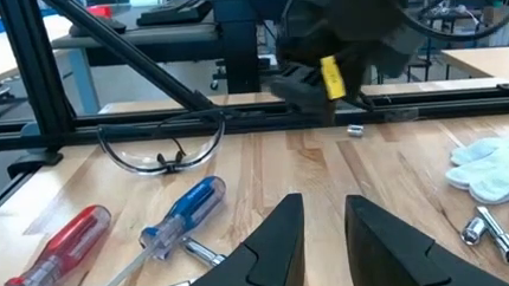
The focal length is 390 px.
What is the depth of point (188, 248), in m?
0.328
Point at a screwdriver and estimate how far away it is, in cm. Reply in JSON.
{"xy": [68, 247], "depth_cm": 30.9}
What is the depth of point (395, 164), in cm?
45.4
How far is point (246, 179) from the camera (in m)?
0.442
